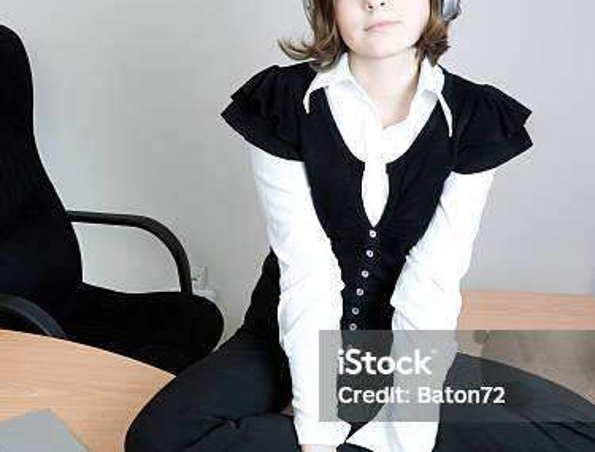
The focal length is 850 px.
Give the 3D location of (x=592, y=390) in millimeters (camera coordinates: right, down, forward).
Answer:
(578, 325, 1715)

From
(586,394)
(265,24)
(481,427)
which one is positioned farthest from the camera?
(265,24)

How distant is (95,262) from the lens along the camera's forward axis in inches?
92.1

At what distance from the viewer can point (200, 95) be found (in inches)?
84.9

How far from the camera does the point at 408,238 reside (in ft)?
4.31

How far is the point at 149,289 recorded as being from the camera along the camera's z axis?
92.7 inches

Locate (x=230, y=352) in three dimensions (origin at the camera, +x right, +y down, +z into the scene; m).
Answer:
(-0.10, 0.19, 1.27)

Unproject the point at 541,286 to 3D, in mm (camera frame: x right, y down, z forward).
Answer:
(652, 163, 2337)

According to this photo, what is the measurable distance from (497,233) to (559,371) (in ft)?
2.11

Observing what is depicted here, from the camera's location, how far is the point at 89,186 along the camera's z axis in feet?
7.35

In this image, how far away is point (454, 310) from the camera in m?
1.28

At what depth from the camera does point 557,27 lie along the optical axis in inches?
82.5

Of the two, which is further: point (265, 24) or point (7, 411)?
point (265, 24)

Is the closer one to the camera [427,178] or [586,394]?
[427,178]

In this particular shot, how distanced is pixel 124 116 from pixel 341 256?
3.38ft

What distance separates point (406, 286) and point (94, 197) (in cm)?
121

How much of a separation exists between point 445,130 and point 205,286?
1.19 meters

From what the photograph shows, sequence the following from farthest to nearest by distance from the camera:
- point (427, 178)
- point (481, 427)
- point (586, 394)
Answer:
point (586, 394) > point (427, 178) > point (481, 427)

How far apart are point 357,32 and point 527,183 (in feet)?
3.67

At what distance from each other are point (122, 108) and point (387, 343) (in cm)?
113

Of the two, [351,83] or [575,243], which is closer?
[351,83]

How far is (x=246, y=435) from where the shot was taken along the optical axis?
106 centimetres

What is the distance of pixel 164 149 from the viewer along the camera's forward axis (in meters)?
2.21
